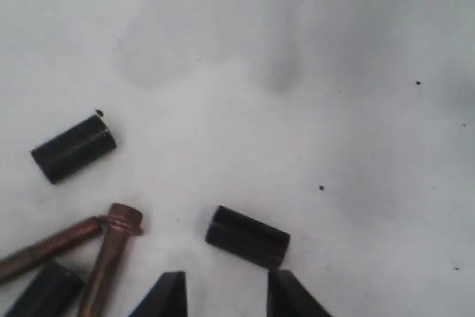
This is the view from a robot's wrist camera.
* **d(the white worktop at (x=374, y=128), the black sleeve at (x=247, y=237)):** 0.094 metres.
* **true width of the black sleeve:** 0.017 metres.
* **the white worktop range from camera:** 0.219 metres.
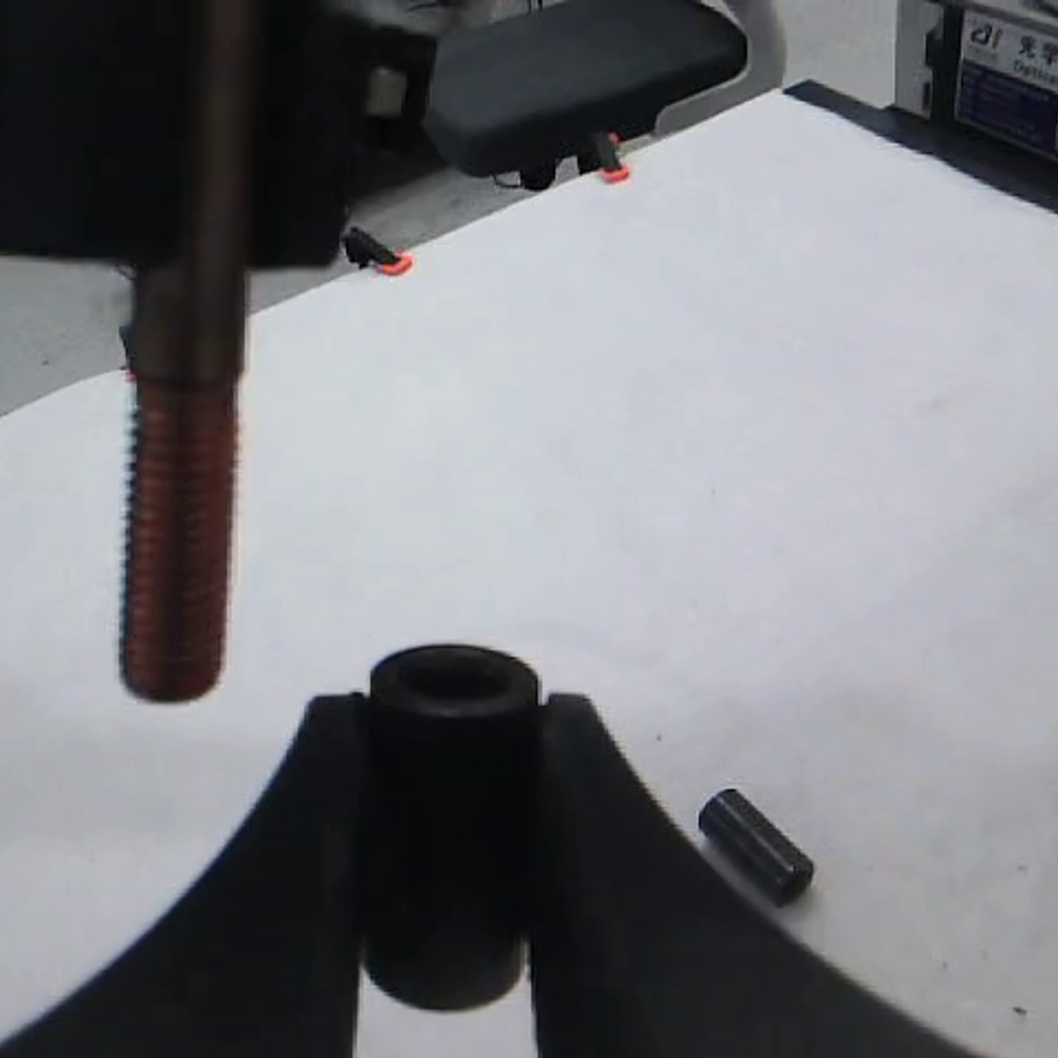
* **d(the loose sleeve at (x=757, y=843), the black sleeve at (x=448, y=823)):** 0.262 metres.
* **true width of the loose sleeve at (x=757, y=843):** 0.018 metres.
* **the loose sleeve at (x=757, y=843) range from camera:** 0.335 metres.
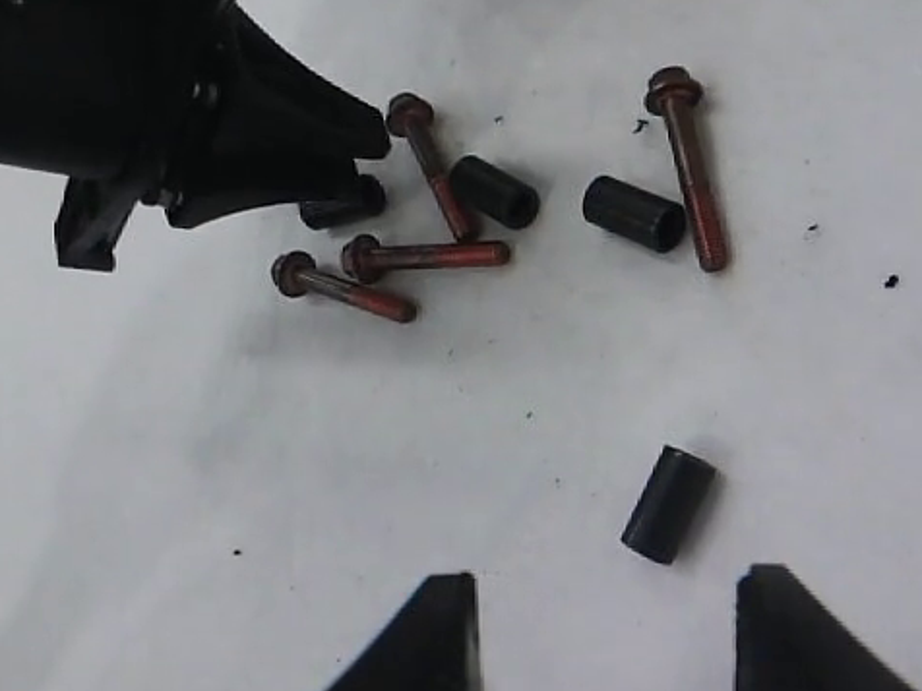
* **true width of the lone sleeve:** 0.019 metres.
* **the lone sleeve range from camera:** 0.291 metres.
